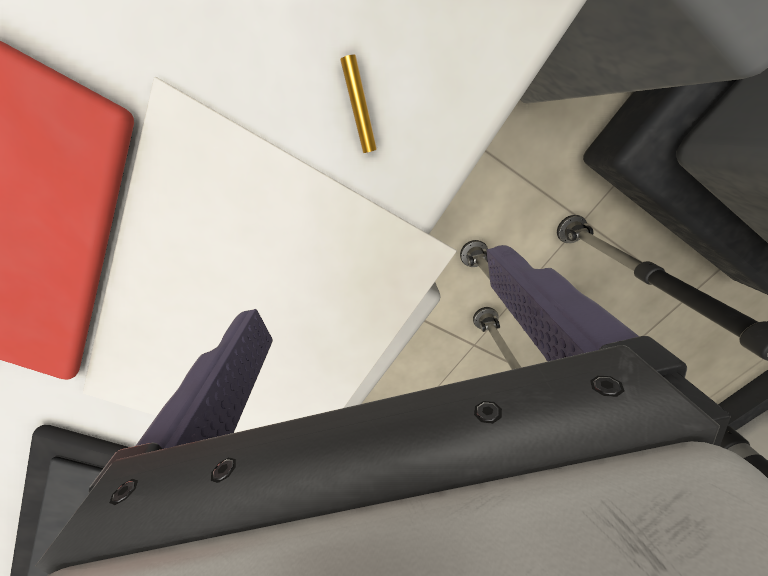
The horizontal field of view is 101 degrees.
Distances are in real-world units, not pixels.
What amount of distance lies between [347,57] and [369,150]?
6.3 centimetres

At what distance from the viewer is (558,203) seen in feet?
3.440

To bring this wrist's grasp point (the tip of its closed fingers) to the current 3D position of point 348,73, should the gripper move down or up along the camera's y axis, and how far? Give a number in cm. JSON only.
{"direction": "up", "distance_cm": 16.1}

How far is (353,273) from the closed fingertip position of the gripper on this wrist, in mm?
166

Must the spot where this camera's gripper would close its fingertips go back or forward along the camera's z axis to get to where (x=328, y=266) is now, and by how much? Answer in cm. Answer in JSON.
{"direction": "forward", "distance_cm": 15.8}

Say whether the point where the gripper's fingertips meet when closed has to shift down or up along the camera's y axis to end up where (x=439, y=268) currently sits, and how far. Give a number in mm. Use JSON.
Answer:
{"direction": "up", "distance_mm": 24}

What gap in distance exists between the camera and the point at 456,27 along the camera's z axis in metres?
0.232

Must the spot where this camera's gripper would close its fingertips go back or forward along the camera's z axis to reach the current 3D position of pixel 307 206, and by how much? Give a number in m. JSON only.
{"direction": "forward", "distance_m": 0.130}

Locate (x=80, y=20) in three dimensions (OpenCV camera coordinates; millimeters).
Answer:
(-210, -185, 220)

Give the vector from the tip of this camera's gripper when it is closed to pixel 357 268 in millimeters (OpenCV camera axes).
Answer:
(-21, -24, 160)

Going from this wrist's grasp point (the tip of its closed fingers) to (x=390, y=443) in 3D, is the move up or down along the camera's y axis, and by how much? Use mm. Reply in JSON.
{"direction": "down", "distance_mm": 23}

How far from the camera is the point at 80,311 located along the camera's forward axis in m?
0.305

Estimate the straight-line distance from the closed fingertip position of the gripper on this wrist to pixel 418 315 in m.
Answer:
0.655

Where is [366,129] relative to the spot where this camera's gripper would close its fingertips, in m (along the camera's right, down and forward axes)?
(-0.009, -0.128, 0.096)

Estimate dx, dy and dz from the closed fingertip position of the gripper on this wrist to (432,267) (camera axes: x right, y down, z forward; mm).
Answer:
(53, -25, 164)

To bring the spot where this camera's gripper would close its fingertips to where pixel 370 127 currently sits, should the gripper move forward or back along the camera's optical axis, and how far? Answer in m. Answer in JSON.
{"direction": "forward", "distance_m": 0.098}

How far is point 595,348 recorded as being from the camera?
79 mm

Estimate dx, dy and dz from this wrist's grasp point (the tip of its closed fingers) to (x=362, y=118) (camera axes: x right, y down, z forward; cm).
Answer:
(-1.2, -13.5, 9.3)
